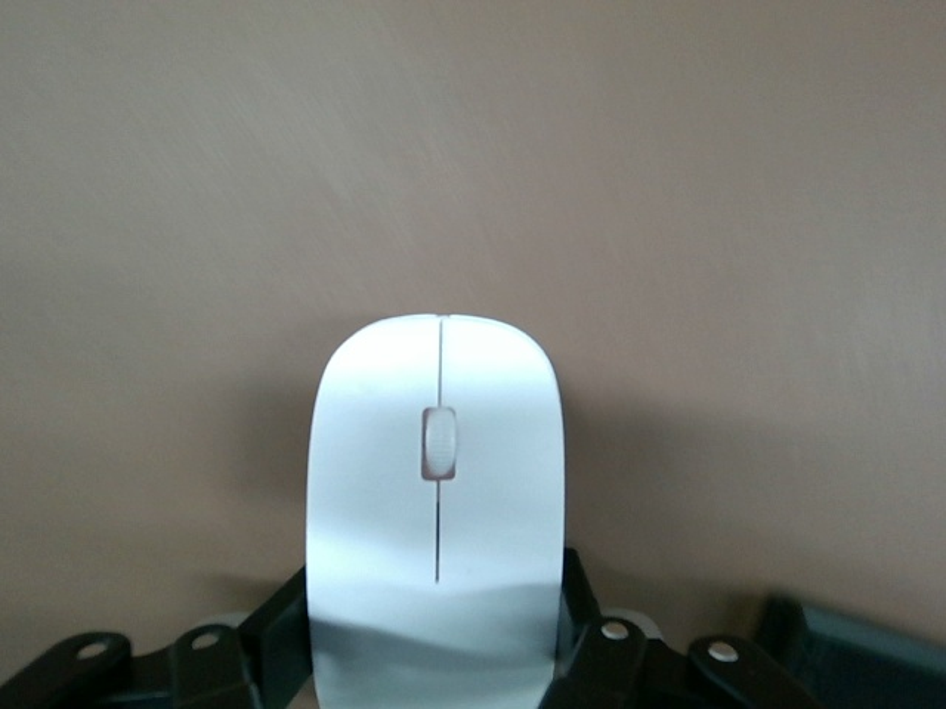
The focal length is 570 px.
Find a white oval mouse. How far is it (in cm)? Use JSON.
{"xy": [435, 520], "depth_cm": 12.4}
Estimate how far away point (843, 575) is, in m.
0.17
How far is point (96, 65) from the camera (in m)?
0.14
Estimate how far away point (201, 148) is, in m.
0.15
